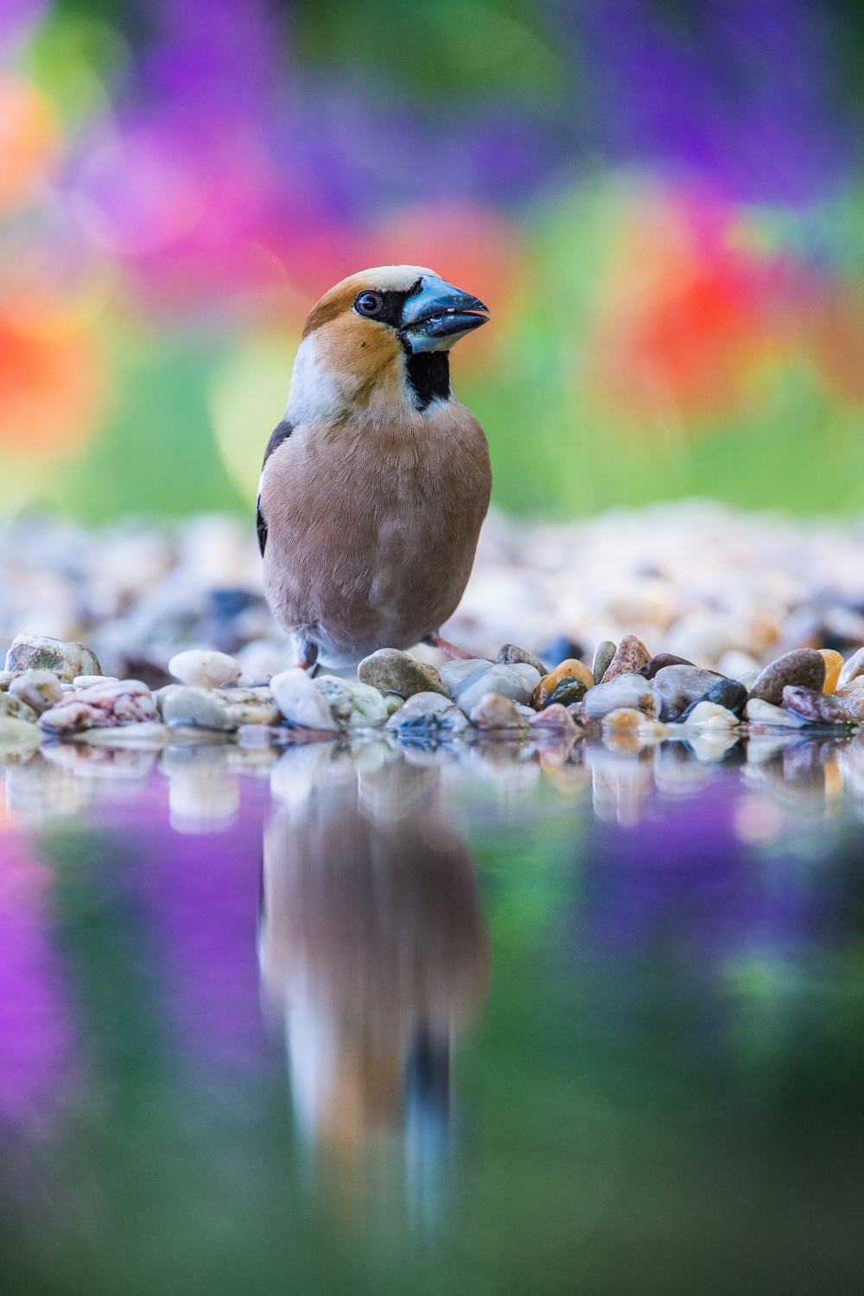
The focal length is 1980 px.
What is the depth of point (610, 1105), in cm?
33.3
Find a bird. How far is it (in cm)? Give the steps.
Position in the image: (373, 472)
Opposite edges: (350, 666), (401, 266)
Span in pixels = sqrt((401 - 350)^2 + (666 - 266)^2) = 403 px
Physical span ≈ 12.4 cm
Depth = focal length * physical span / span in pixels = 1980 * 12.4 / 403 = 60.9 cm
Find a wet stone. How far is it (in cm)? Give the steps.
Position in the image: (399, 674)
Opposite edges: (359, 665), (446, 689)
Span in pixels = sqrt((446 - 359)^2 + (689 - 665)^2) = 90 px
Physical span ≈ 2.7 cm
Depth = focal length * physical span / span in pixels = 1980 * 2.7 / 90 = 59.4 cm
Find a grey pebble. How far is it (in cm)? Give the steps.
Position in the image: (790, 674)
Opposite edges: (750, 694), (824, 658)
Span in pixels = sqrt((824 - 750)^2 + (694 - 658)^2) = 82 px
Physical span ≈ 2.5 cm
Depth = focal length * physical span / span in pixels = 1980 * 2.5 / 82 = 60.4 cm
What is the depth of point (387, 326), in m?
0.606
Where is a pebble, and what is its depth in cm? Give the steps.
Position in the image: (101, 708)
Opposite edges: (39, 720), (152, 697)
Span in pixels = sqrt((152 - 39)^2 + (720 - 697)^2) = 115 px
Physical span ≈ 3.3 cm
Depth = focal length * physical span / span in pixels = 1980 * 3.3 / 115 = 56.8 cm
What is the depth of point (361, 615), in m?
0.623
